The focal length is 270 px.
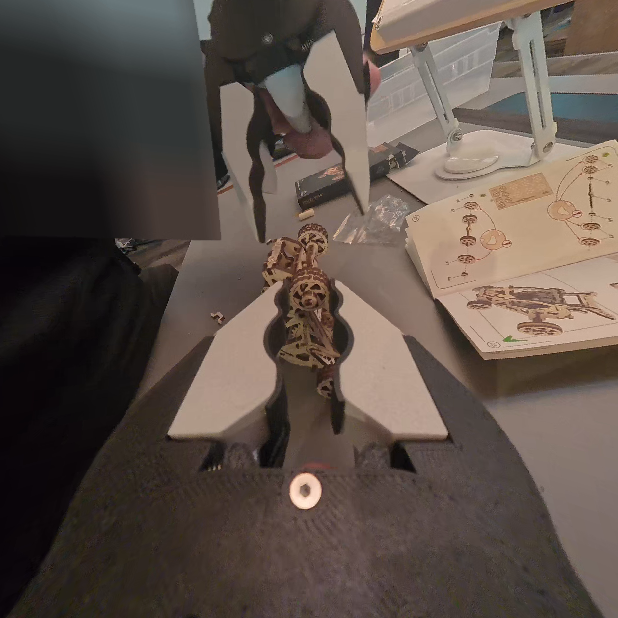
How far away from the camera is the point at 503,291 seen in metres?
0.192

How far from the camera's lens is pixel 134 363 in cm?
29.7

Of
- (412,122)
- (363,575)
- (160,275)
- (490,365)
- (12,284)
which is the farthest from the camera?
(412,122)

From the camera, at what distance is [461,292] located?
0.211m

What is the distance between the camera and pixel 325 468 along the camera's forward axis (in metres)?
0.167

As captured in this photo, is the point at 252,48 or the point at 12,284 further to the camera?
the point at 12,284

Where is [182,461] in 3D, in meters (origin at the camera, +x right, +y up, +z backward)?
(-0.027, -0.033, -0.057)

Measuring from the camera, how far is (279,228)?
44.9 centimetres

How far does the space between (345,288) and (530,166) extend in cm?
34.1

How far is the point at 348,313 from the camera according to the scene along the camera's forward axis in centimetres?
10.5

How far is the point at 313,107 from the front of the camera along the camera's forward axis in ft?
0.568

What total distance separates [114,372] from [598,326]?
383 mm

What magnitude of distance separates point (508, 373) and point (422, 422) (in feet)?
0.465

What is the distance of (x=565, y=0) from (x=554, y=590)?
30.1cm

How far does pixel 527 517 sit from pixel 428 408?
2.5 cm

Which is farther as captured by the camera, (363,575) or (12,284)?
(12,284)

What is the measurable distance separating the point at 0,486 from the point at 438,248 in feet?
1.276

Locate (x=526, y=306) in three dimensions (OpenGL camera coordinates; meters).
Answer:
(0.141, 0.002, -0.172)

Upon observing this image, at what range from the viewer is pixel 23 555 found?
21.8 centimetres

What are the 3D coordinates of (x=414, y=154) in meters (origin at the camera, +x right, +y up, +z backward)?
(0.167, 0.244, -0.418)

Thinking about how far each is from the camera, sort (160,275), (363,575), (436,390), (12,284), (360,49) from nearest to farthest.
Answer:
1. (363,575)
2. (436,390)
3. (360,49)
4. (12,284)
5. (160,275)

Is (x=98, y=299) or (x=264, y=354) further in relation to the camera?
(x=98, y=299)

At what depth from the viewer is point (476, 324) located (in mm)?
171
